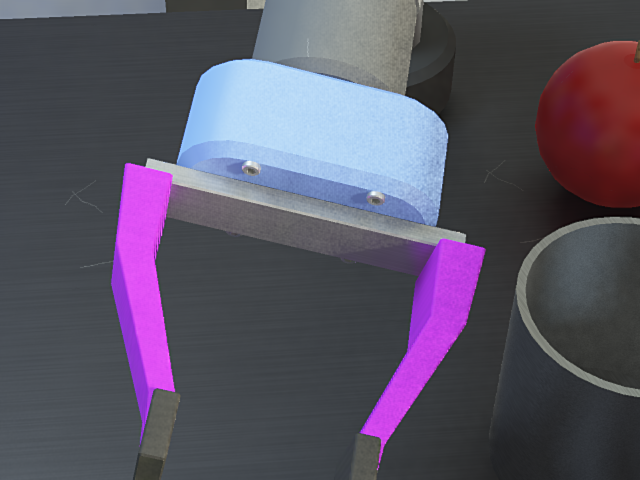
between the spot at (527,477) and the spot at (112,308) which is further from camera the spot at (112,308)
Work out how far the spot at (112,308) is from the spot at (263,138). 204 mm
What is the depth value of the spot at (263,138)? 321 mm
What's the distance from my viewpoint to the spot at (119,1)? 2091 mm
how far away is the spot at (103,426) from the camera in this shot 462 mm
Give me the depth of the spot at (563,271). 435 mm
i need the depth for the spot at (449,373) 482 mm
